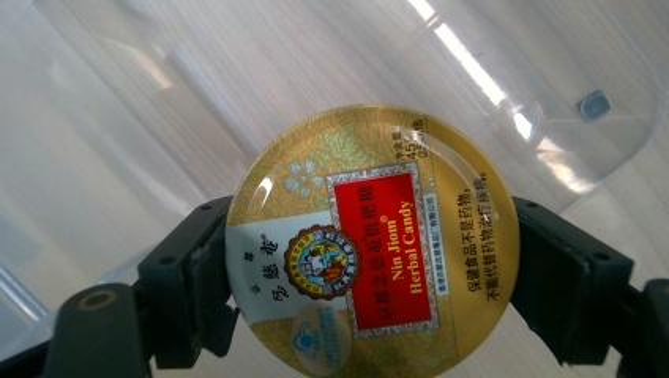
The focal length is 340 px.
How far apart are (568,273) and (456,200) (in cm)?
2.5

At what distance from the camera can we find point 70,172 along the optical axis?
0.152 m

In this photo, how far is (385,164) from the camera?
0.067m

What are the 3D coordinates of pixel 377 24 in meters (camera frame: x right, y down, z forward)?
(0.018, -0.067, 0.140)

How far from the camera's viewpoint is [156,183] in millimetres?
151

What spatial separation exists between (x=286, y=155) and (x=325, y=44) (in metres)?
0.091

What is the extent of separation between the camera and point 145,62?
14.5 cm

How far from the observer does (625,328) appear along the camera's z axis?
6.1 centimetres

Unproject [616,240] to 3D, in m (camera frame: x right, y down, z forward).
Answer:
(0.122, 0.022, 0.147)

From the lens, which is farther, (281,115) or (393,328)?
(281,115)

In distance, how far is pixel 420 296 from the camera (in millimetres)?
70

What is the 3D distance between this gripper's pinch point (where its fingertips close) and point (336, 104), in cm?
5.3

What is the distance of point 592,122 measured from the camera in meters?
0.141

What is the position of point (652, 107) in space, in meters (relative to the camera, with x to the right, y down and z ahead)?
(0.131, -0.033, 0.140)

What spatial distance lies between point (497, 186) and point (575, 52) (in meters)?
0.109

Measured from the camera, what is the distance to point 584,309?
2.46 inches

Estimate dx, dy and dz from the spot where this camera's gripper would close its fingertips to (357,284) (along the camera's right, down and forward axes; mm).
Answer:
(-4, 13, -43)

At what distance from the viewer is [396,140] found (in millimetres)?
67

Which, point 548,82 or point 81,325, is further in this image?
point 548,82

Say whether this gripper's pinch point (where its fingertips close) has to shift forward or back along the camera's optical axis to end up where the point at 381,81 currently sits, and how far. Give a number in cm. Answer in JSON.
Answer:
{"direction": "forward", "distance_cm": 3.0}

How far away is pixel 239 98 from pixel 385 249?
4.13 inches

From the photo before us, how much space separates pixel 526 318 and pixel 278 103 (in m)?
0.116

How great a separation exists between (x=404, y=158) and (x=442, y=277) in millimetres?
26

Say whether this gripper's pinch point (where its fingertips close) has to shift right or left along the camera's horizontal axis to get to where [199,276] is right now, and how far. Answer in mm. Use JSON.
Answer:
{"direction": "left", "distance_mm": 35}

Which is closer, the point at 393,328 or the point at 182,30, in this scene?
the point at 393,328
